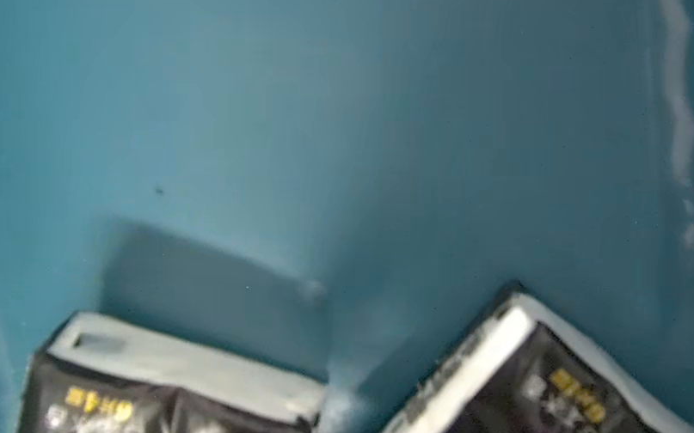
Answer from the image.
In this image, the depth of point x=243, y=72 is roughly 11 cm.
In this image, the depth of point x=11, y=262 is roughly 11 cm.
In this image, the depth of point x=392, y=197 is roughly 11 cm.
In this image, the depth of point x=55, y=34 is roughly 11 cm.
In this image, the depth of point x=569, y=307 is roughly 11 cm.
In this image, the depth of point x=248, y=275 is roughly 11 cm.
